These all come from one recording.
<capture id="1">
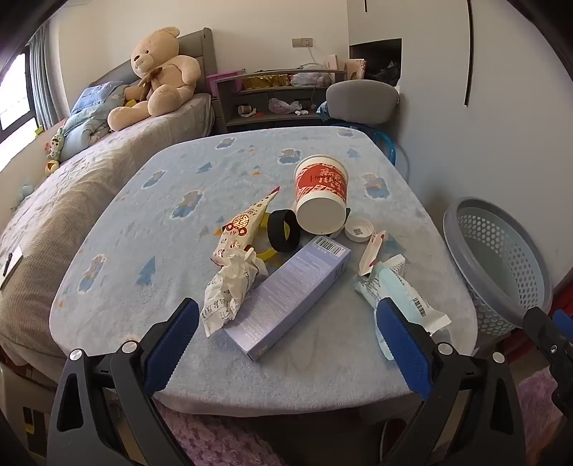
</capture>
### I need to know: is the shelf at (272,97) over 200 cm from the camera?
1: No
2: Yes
1

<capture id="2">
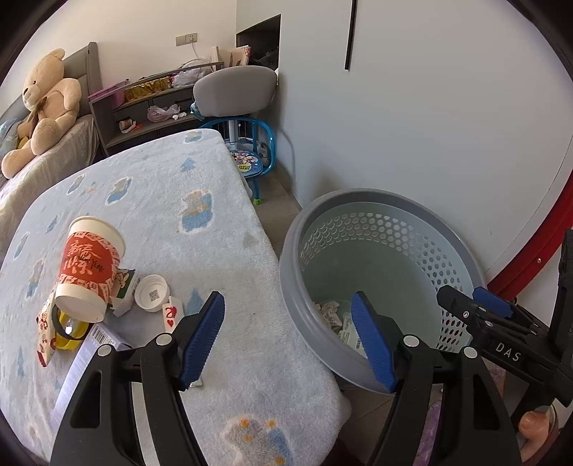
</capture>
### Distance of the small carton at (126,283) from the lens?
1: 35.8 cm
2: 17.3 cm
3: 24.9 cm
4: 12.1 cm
2

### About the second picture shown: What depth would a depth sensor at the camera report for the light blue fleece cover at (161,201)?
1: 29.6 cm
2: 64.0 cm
1

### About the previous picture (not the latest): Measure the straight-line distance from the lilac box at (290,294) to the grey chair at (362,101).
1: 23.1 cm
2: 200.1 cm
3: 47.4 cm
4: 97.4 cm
4

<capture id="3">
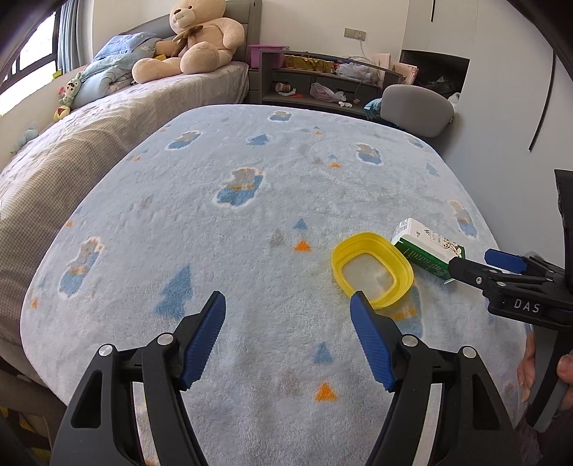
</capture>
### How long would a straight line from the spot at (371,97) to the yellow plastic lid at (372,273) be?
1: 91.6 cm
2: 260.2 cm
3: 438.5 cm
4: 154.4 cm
4

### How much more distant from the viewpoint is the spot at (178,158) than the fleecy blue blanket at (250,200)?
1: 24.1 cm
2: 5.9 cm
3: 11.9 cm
2

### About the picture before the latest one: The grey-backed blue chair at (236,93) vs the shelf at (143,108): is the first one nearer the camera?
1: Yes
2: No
1

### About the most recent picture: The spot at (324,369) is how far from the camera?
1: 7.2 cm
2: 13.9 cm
2

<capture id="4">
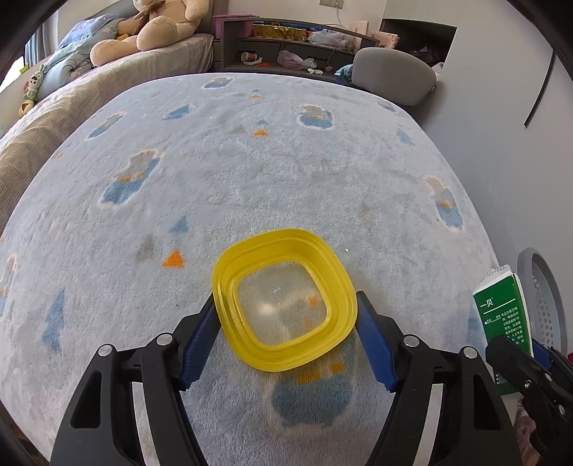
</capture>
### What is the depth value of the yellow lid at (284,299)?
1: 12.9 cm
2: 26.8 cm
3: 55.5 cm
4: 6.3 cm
1

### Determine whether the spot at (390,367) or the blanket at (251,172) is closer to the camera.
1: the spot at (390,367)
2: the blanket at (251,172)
1

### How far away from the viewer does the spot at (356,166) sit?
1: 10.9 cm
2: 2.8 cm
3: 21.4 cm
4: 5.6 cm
3

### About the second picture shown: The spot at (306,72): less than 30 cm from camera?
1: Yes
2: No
2

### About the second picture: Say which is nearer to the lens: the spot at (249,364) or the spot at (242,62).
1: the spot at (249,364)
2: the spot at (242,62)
1

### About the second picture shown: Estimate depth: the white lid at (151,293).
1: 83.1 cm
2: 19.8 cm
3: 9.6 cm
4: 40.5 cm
2

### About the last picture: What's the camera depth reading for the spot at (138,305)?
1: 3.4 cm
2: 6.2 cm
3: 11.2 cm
3

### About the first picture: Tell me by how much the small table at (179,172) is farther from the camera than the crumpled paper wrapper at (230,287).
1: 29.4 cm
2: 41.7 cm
1

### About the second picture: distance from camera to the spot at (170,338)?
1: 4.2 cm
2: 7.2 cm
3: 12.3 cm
2

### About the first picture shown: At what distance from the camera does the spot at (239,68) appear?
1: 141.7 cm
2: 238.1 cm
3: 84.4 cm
1

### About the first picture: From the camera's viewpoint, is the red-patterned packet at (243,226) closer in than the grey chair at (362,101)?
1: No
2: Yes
2

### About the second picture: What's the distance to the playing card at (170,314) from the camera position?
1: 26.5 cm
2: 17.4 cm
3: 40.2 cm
2

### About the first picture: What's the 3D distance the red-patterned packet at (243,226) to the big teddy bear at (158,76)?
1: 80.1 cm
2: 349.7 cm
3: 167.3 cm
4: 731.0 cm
3

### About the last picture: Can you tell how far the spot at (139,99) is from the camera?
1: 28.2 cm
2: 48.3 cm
1

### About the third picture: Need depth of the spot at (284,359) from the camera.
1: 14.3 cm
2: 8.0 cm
1

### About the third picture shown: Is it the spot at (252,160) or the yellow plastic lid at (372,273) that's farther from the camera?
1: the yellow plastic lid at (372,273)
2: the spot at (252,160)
2

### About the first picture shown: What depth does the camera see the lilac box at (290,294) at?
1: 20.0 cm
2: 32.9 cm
1

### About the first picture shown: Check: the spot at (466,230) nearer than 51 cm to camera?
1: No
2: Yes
2

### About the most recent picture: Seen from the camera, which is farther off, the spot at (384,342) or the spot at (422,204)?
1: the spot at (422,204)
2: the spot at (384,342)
1

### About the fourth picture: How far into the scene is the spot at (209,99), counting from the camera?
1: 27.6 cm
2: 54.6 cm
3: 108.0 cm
1

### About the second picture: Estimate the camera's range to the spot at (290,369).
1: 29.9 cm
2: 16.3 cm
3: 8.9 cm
2

